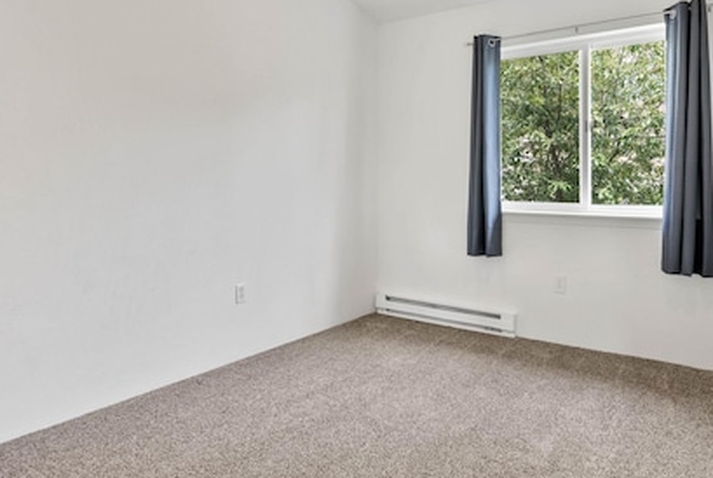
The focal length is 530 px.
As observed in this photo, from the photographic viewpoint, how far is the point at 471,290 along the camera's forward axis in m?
3.72

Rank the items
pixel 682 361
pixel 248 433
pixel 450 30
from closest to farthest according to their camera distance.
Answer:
pixel 248 433 → pixel 682 361 → pixel 450 30

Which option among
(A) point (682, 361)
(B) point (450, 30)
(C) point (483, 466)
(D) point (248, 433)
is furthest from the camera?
(B) point (450, 30)

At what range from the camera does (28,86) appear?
7.62ft

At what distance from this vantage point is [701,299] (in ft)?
9.10

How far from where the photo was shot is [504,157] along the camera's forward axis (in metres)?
3.59

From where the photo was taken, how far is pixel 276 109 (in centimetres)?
335

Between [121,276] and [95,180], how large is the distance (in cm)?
47

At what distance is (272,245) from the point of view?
3.41m

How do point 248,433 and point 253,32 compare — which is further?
point 253,32

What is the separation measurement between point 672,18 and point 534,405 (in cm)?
217

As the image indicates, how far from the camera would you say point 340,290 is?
3.94m

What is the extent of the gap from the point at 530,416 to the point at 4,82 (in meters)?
2.61

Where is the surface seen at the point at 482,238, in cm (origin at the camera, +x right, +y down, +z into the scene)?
(84, -1, 348)

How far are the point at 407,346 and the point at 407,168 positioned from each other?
1.32 meters

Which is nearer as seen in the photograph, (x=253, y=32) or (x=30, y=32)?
(x=30, y=32)

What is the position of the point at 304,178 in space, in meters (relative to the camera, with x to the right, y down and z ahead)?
(-0.34, -0.41, 3.59)

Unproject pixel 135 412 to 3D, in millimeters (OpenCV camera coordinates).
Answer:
(-984, 770, 2610)

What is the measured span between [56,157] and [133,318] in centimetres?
84

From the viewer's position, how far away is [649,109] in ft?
9.72

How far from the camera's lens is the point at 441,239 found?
12.5 ft

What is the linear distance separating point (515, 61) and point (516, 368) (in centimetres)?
202

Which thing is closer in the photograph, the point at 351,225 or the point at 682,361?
the point at 682,361
